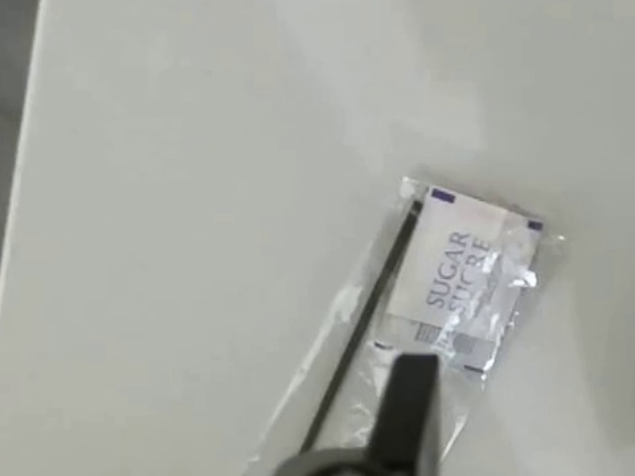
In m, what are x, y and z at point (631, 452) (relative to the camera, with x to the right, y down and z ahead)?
(0.129, 0.089, 0.382)

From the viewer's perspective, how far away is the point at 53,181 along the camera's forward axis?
0.331 m

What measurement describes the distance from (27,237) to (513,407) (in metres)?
0.182

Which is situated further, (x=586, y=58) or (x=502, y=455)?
(x=502, y=455)

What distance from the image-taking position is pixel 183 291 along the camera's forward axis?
0.344 m

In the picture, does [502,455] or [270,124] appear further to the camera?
[502,455]

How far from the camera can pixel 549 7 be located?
0.333 meters

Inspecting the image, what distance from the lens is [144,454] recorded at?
0.358 meters

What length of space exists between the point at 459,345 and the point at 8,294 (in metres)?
0.152

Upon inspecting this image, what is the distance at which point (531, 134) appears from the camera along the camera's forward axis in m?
0.343

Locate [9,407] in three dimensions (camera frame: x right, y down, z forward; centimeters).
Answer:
(-10.0, 5.7, 34.8)

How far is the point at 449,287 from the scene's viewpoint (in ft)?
1.139

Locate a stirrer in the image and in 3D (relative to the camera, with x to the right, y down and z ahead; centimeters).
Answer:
(369, 312), at (1.9, 2.7, 35.2)

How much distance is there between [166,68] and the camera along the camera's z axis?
0.326 m

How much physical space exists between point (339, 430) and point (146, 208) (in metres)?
0.106

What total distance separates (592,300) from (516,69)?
0.309 ft

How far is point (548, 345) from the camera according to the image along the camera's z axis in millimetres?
365
